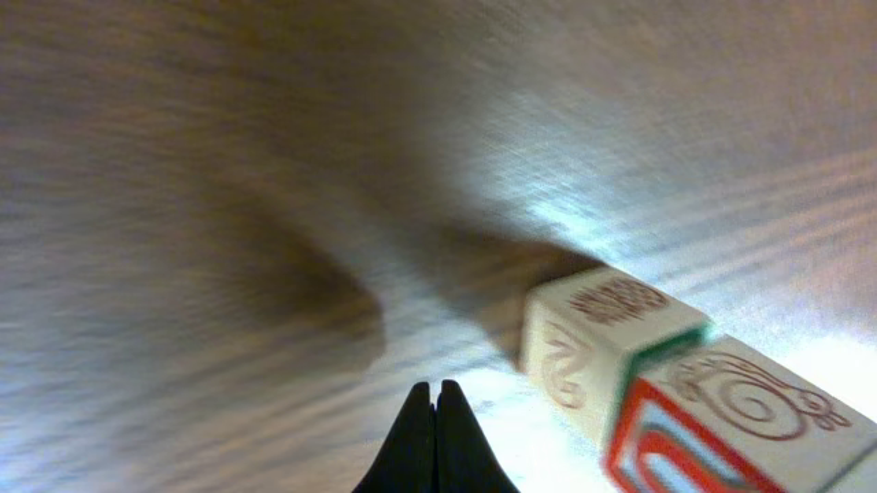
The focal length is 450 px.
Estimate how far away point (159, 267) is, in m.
0.077
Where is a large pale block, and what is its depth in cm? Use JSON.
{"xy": [607, 326], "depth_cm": 10.1}
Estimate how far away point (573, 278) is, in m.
0.121
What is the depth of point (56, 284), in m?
0.071
